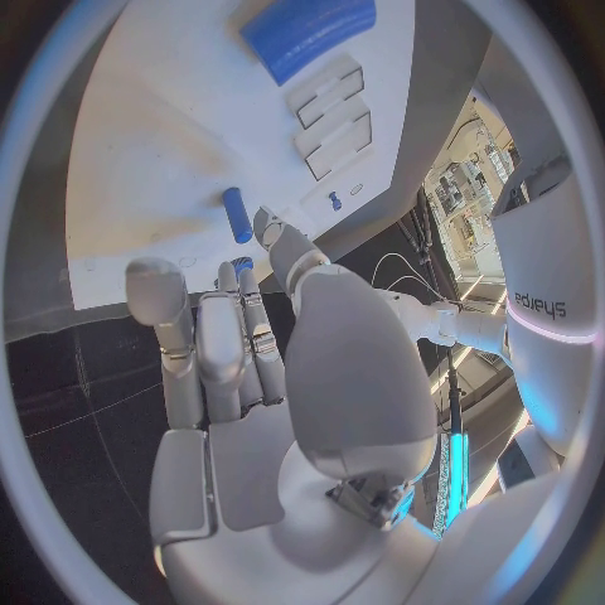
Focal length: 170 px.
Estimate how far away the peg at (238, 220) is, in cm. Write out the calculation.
Actual size ≈ 4.4 cm
Edges: (228, 188), (245, 242)
Size in pixels = sqrt((245 - 228)^2 + (242 - 188)^2) = 57 px
Depth = focal length * actual size / size in pixels = 170 * 4.4 / 57 = 13.1 cm
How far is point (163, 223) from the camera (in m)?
0.12
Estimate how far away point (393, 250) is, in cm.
69.2
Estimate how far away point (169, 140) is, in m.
0.07
